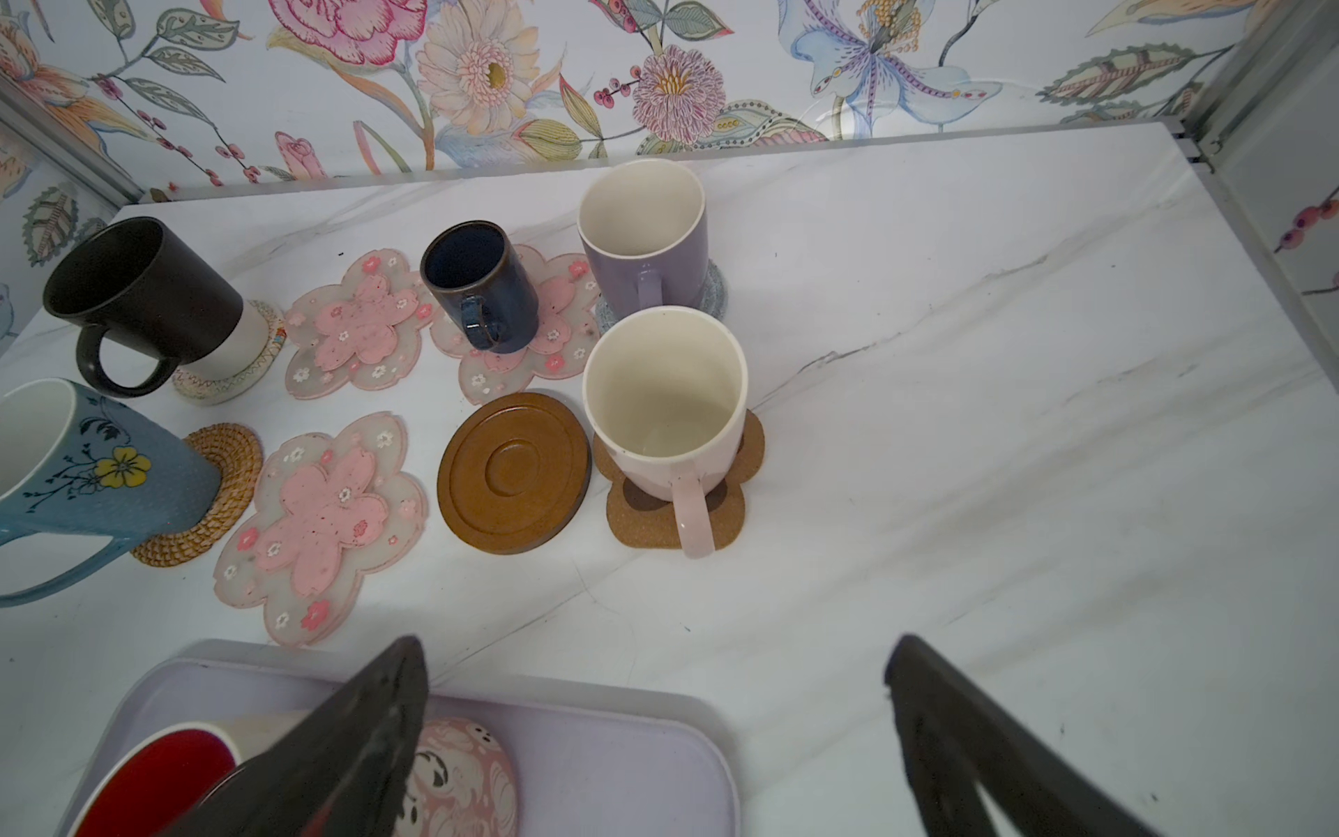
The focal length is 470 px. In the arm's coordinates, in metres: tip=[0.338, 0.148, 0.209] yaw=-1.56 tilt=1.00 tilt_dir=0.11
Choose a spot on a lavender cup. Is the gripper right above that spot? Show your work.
Lavender cup: pixel (644, 207)
Spot straight below the gripper: (701, 677)
Gap right in the picture ≈ -0.020 m
Gap up in the picture ≈ 0.276 m
Picture right, in the arm's axes = (cos(yaw), sin(yaw)) = (cos(-1.56), sin(-1.56)) = (0.011, -1.000)
Picture up, in the arm's axes = (-sin(yaw), cos(yaw)) = (1.000, 0.011)
Move = gap right × picture right + gap up × picture up = -0.020 × (0.011, -1.000) + 0.276 × (1.000, 0.011) = (0.276, 0.023) m
New position = tip + move = (0.338, 0.148) + (0.276, 0.023) = (0.614, 0.171) m
Distance to move = √(0.276² + 0.023²) = 0.277 m
Lined up (within 0.02 m)? 0.277 ≥ 0.02, so no
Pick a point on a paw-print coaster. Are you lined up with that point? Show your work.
Paw-print coaster: pixel (351, 323)
Spot straight below the gripper: (701, 677)
Gap right in the picture ≈ -0.301 m
Gap up in the picture ≈ 0.265 m
Picture right, in the arm's axes = (cos(yaw), sin(yaw)) = (cos(-1.56), sin(-1.56)) = (0.011, -1.000)
Picture up, in the arm's axes = (-sin(yaw), cos(yaw)) = (1.000, 0.011)
Move = gap right × picture right + gap up × picture up = -0.301 × (0.011, -1.000) + 0.265 × (1.000, 0.011) = (0.262, 0.304) m
New position = tip + move = (0.338, 0.148) + (0.262, 0.304) = (0.600, 0.452) m
Distance to move = √(0.262² + 0.304²) = 0.401 m
Lined up (within 0.02 m)? 0.401 ≥ 0.02, so no
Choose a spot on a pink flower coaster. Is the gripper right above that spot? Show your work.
Pink flower coaster: pixel (337, 521)
Spot straight below the gripper: (701, 677)
Gap right in the picture ≈ -0.256 m
Gap up in the picture ≈ 0.095 m
Picture right, in the arm's axes = (cos(yaw), sin(yaw)) = (cos(-1.56), sin(-1.56)) = (0.011, -1.000)
Picture up, in the arm's axes = (-sin(yaw), cos(yaw)) = (1.000, 0.011)
Move = gap right × picture right + gap up × picture up = -0.256 × (0.011, -1.000) + 0.095 × (1.000, 0.011) = (0.092, 0.257) m
New position = tip + move = (0.338, 0.148) + (0.092, 0.257) = (0.430, 0.405) m
Distance to move = √(0.092² + 0.257²) = 0.273 m
Lined up (within 0.02 m)? 0.273 ≥ 0.02, so no
